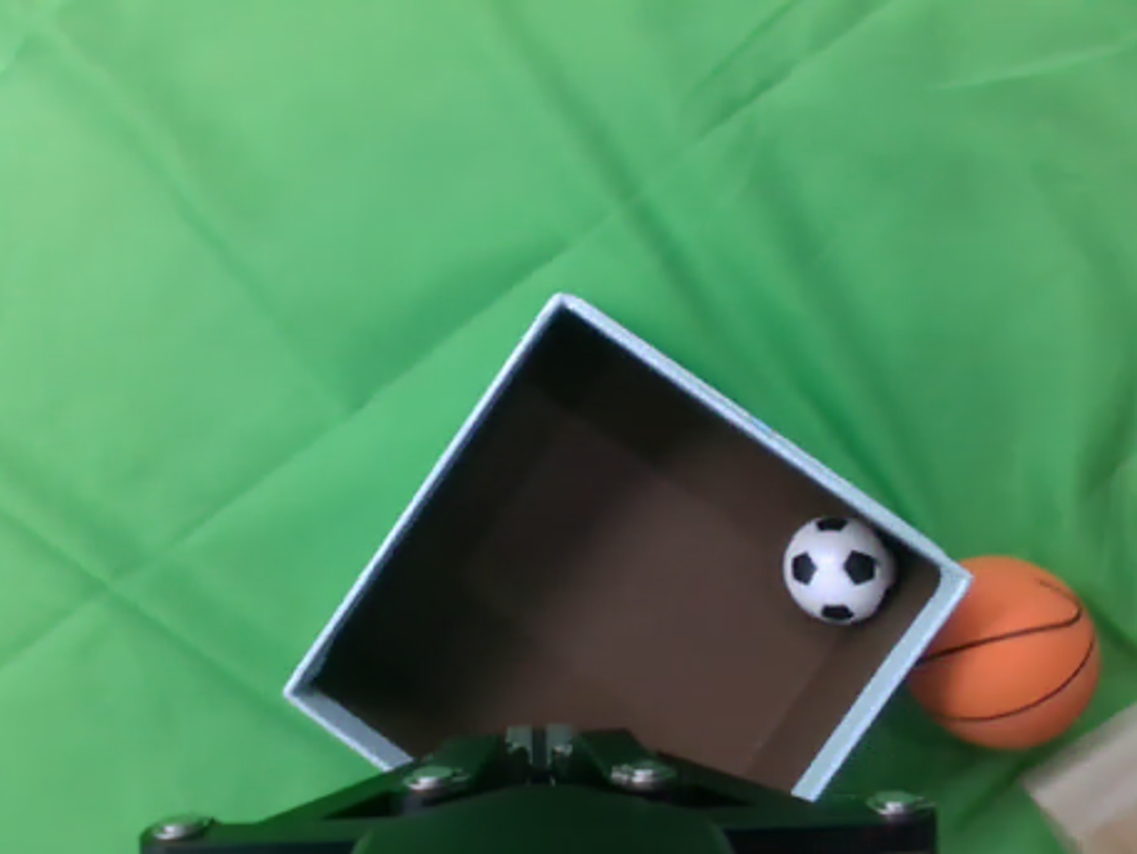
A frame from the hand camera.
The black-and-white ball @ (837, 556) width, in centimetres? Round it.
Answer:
Around 3 cm across.
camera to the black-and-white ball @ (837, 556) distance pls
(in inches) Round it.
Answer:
It's roughly 14 in from the lens.
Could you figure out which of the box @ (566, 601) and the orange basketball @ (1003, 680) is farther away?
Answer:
The box.
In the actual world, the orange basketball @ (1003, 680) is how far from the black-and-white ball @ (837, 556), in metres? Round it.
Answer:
About 0.06 m.
